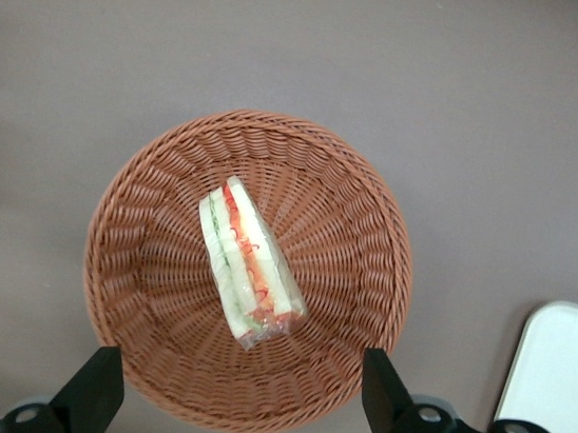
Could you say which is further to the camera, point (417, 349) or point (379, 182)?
point (417, 349)

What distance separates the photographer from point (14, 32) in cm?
39.5

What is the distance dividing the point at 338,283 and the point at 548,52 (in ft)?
1.041

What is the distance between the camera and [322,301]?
1.331 ft

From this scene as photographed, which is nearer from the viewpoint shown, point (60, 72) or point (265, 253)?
point (265, 253)

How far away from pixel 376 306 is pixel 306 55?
10.05 inches

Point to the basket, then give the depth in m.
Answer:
(148, 282), 0.403 m

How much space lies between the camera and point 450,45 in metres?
0.418

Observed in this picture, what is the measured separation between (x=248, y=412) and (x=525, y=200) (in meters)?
0.351

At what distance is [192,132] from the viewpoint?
0.349m

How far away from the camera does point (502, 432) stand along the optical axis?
0.315ft

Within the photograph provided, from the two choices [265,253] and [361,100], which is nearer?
[265,253]

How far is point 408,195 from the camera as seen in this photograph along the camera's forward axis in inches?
16.63

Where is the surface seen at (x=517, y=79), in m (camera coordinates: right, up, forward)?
(0.232, 0.139, 0.423)

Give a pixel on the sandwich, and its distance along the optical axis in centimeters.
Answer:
[249,266], 31.4 centimeters

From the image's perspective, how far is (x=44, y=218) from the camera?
405mm

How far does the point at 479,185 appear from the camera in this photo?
1.398ft

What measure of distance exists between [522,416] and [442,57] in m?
0.387

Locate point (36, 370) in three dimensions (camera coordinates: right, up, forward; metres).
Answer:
(-0.263, -0.160, 0.412)
